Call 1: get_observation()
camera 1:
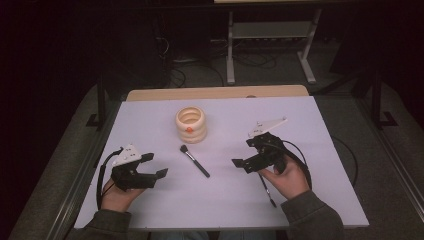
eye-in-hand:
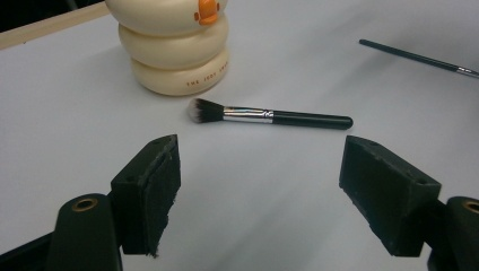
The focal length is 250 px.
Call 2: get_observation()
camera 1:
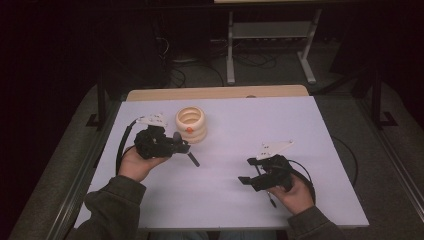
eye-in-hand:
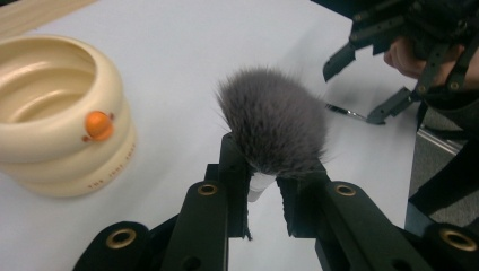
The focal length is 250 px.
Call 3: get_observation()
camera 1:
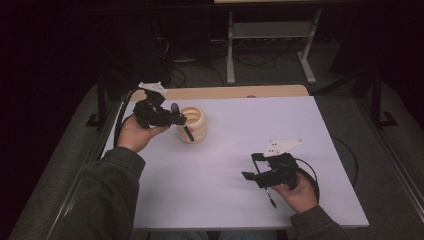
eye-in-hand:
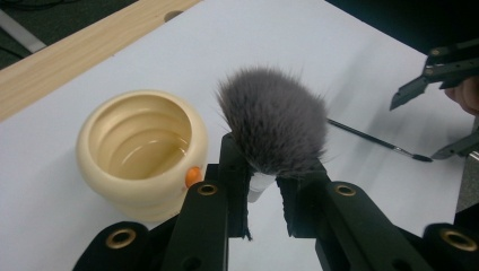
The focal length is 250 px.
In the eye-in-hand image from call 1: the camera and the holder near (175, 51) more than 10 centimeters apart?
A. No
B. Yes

B

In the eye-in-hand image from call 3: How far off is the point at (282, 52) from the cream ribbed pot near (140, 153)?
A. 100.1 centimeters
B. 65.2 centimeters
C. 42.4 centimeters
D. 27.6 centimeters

D

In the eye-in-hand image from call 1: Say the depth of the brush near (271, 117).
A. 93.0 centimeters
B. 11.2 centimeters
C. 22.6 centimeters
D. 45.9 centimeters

C

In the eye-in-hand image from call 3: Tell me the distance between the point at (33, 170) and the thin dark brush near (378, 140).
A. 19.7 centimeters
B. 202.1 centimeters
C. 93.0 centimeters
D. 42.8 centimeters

D

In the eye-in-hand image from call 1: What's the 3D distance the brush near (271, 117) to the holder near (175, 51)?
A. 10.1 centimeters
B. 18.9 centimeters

A

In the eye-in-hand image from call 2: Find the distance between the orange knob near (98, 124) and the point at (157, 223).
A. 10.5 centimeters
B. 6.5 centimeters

A

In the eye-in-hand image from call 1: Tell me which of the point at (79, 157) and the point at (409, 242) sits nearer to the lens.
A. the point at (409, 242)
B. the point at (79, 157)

A

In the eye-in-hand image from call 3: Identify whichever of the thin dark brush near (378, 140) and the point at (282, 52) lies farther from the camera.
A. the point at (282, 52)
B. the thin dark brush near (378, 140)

A

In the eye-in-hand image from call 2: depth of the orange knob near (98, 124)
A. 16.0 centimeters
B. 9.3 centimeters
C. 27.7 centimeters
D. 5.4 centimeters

A

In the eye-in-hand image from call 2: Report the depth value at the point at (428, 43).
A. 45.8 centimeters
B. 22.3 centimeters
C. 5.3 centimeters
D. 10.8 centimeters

B

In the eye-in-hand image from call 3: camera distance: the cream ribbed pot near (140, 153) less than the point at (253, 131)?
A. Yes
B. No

B

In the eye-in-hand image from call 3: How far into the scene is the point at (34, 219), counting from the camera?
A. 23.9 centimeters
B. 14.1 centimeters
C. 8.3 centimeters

A

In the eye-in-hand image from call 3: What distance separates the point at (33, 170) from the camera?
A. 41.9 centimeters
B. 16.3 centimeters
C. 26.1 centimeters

C

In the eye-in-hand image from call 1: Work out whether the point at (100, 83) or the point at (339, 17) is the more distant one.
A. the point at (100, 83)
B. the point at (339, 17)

B

